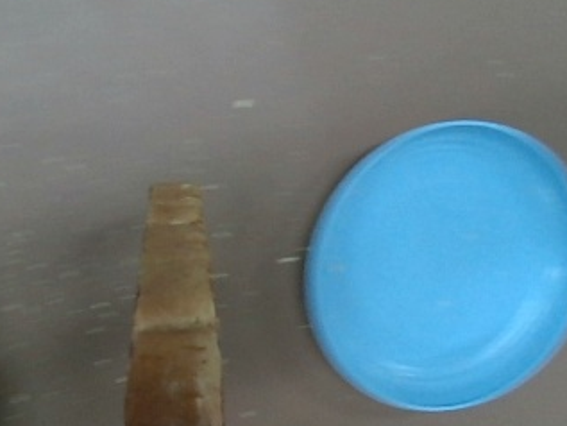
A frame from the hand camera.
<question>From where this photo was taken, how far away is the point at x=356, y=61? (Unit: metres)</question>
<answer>Around 0.458 m.</answer>
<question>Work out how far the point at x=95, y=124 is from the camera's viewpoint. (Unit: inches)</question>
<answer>Around 16.6 in.</answer>
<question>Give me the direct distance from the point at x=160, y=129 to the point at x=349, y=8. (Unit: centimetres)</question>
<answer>Around 14.3 cm.</answer>
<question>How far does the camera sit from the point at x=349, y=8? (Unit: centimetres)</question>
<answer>Around 45.1 cm.</answer>
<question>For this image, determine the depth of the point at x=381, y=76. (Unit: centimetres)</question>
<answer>Around 46.3 cm.</answer>
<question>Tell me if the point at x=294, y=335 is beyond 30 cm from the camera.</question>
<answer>Yes.</answer>
